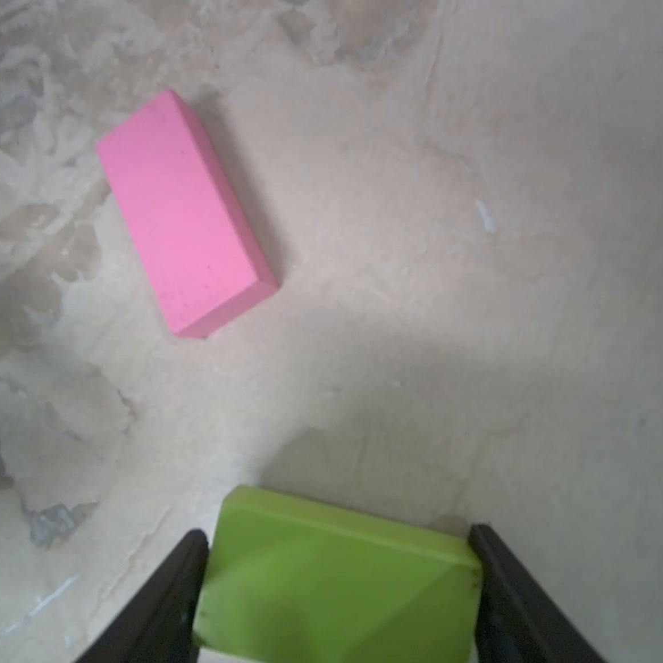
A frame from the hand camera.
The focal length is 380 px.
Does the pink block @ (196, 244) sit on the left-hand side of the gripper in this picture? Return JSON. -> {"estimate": true}
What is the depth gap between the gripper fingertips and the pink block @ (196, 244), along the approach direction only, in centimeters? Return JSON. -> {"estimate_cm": 4.0}
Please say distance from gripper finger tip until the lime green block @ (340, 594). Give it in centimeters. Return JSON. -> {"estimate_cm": 1.2}
